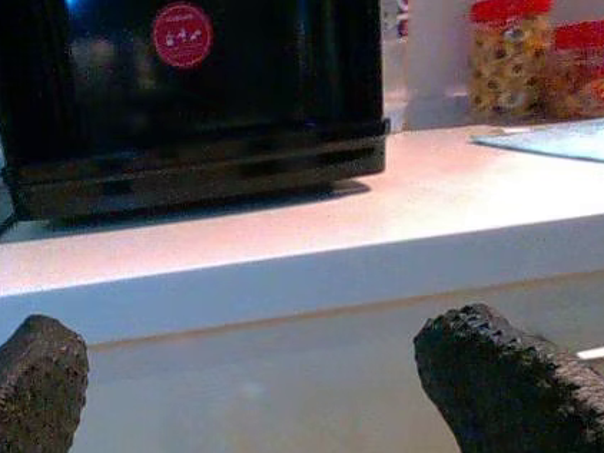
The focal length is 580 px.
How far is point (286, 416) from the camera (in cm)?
33.6
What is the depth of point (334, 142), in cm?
42.5
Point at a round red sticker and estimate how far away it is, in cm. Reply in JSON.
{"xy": [179, 33], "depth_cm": 43.2}
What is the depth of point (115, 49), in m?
0.429
